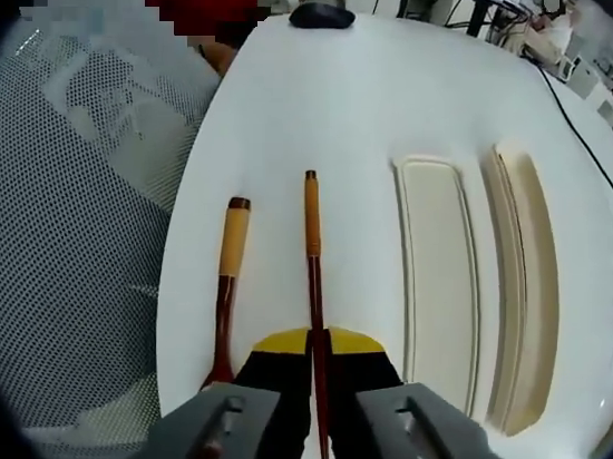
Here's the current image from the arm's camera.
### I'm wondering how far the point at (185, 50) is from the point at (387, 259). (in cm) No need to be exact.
28

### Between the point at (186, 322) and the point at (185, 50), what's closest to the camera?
point at (186, 322)

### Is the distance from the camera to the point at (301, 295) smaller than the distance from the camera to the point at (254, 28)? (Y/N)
Y

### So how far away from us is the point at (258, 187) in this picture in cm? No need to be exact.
17

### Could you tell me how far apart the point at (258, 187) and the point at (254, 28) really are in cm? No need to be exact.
33

